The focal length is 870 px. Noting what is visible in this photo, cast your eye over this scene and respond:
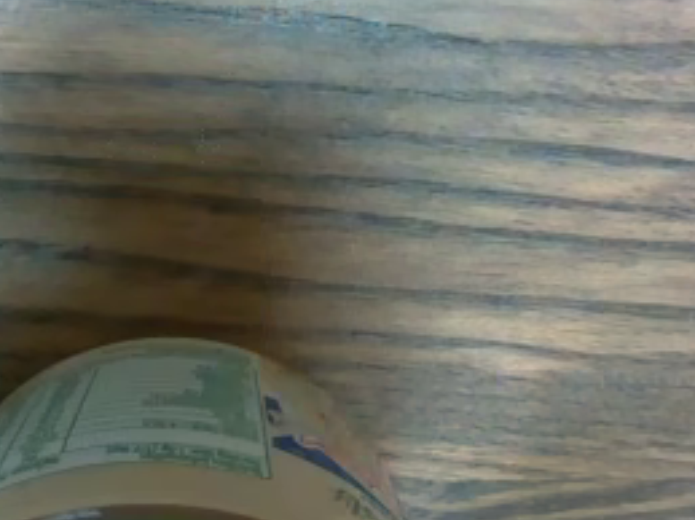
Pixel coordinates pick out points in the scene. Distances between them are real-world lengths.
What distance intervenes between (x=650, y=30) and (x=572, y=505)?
0.235ft

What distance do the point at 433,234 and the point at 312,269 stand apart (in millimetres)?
18

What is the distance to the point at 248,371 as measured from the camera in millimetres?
113

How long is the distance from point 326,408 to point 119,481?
0.160 ft

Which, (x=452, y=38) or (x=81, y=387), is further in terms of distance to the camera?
(x=452, y=38)

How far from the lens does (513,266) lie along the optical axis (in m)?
0.131

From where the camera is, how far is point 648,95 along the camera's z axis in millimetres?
130

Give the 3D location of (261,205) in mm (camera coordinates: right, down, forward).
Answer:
(-12, -8, 124)

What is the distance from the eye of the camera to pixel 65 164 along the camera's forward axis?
119 mm

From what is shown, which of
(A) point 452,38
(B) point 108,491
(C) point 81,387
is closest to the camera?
(B) point 108,491

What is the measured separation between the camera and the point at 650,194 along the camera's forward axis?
133 mm

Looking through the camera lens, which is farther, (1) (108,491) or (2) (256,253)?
(2) (256,253)

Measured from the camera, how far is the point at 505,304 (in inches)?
5.19

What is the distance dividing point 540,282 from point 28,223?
2.94 inches

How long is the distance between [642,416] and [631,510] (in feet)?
0.052

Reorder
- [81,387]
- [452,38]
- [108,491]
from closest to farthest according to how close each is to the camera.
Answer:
1. [108,491]
2. [81,387]
3. [452,38]

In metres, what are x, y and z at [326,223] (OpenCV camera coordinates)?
(-0.003, -0.005, 0.126)

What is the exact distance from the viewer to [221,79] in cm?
12.0

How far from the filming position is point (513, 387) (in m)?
0.134

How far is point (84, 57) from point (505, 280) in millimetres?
67

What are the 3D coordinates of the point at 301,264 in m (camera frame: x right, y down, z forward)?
(-0.007, 0.001, 0.126)

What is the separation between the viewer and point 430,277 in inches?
5.09

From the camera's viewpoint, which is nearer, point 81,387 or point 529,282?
point 81,387
